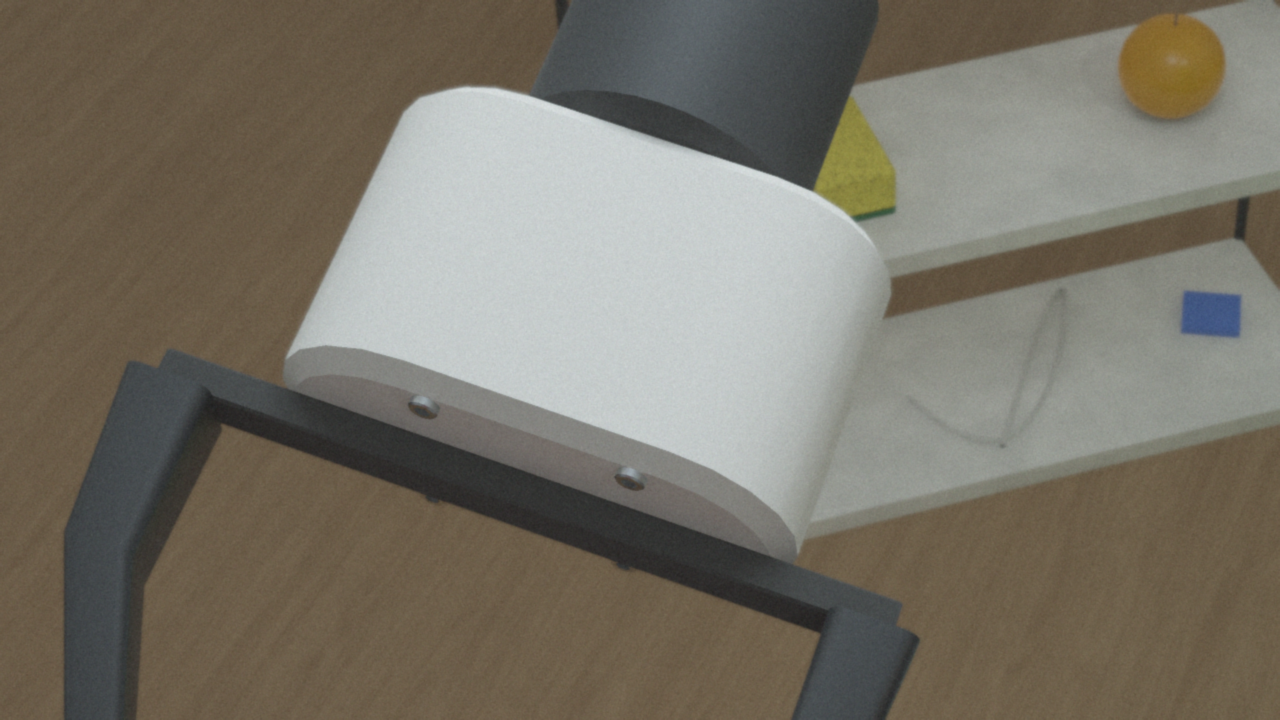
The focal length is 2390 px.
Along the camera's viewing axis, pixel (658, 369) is 14 in out.
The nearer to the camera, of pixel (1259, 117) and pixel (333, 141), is pixel (1259, 117).
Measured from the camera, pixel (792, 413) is 15 in away.
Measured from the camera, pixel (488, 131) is 15 in away.
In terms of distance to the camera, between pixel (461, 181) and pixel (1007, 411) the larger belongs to pixel (1007, 411).
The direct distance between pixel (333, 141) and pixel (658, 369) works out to 77 in.
